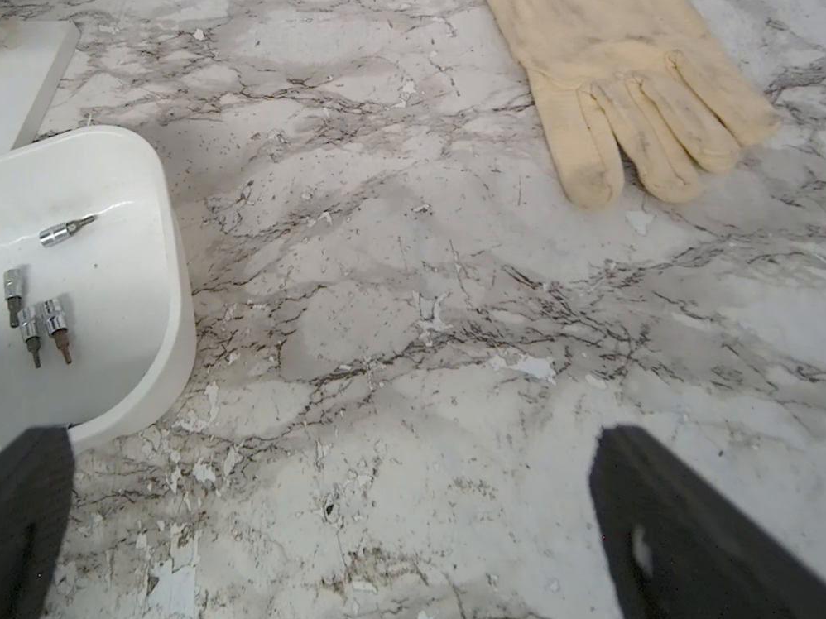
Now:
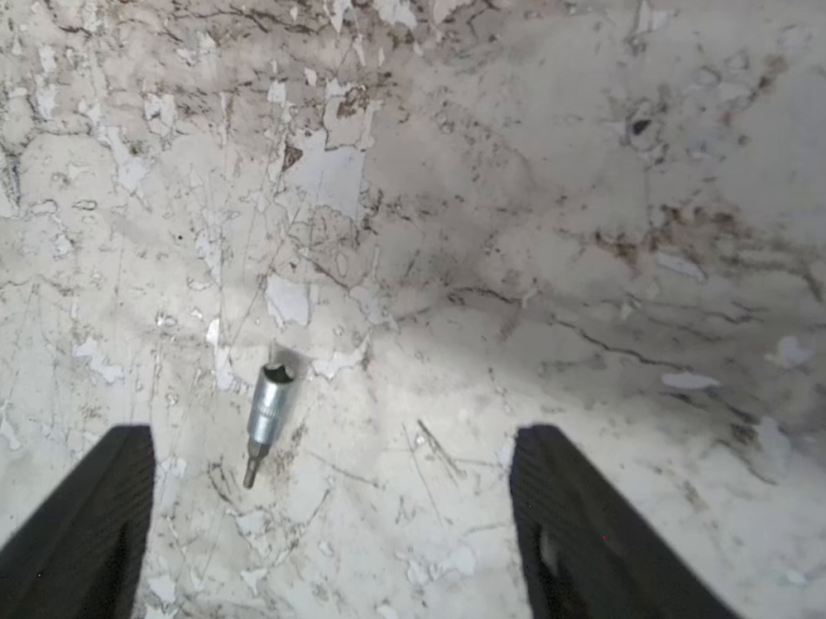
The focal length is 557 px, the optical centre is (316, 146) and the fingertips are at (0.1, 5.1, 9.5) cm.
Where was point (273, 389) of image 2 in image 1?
out of view
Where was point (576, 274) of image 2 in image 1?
[317, 610]
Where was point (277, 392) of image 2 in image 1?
out of view
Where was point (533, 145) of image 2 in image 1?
[283, 534]
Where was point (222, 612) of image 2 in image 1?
out of view
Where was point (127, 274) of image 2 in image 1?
out of view
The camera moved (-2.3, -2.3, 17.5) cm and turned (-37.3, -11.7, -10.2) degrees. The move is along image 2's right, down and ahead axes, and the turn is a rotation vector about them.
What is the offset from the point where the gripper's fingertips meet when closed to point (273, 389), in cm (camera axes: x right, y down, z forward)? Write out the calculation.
Same point in image 1: out of view, so can't triangulate
Estimated depth ≈ 15.3 cm
Right of the camera ≈ -1.2 cm
Down from the camera ≈ 6.2 cm
Offset = (right, down, depth) - fingertips = (-1.2, 6.2, 15.3) - (0.1, 5.1, 9.5) = (-1.3, 1.1, 5.8) cm
Between the fingers? no
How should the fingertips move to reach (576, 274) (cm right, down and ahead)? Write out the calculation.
Same point in image 1: (317, 610)
Lens distortion: small
Corrected for the turn = (317, 610) rotated by (37.3, 11.7, 10.2) degrees = (386, 176)
Shift in x = 386 - 576 = -190 px
Pixels from centre = 386 - 316 = 70 px
Depth = (focal length * move right - pixels from centre * move ahead) / shift = (557 * (-2.3) - 70 * 17.5) / (-190) = (-1281.1 - 1225) / (-190) = -2506.1 / (-190) = 13.2 cm
Right of the camera ≈ 6.1 cm
Down from the camera ≈ 2.8 cm
Offset = (right, down, depth) - fingertips = (6.1, 2.8, 13.2) - (0.1, 5.1, 9.5) = (6.0, -2.3, 3.7) cm
Between the fingers? no
